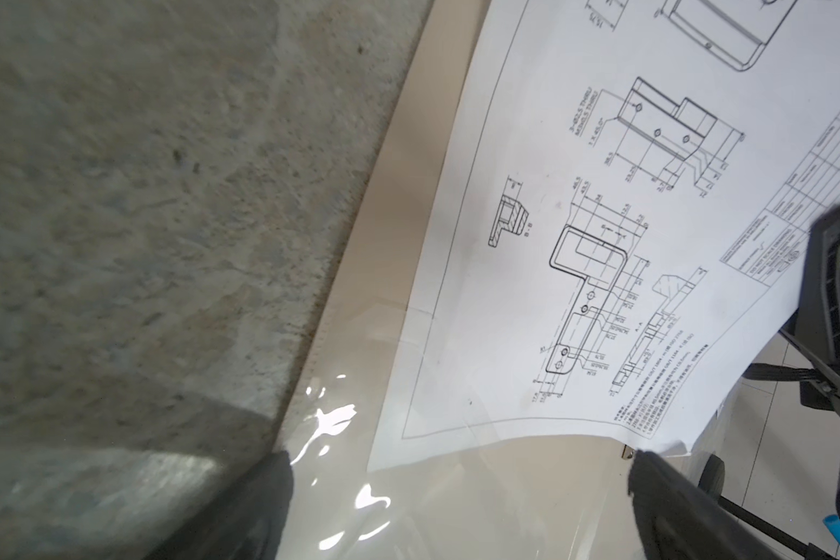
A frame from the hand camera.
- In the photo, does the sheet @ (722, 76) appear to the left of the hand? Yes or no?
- no
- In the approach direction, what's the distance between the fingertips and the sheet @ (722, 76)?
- about 8.4 centimetres
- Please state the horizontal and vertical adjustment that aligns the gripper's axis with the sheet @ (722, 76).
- right: 9.7 centimetres, up: 8.5 centimetres
